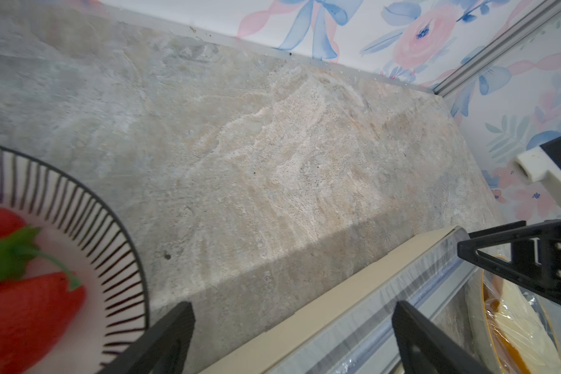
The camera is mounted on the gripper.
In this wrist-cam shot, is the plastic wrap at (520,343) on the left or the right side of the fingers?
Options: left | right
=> right
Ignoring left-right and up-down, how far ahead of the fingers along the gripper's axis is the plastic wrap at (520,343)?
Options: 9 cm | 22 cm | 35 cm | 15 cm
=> 9 cm
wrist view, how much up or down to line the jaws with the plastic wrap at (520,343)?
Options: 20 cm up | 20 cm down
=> 20 cm down
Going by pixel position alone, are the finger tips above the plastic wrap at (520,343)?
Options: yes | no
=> yes
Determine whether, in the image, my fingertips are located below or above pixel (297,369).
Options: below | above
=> above
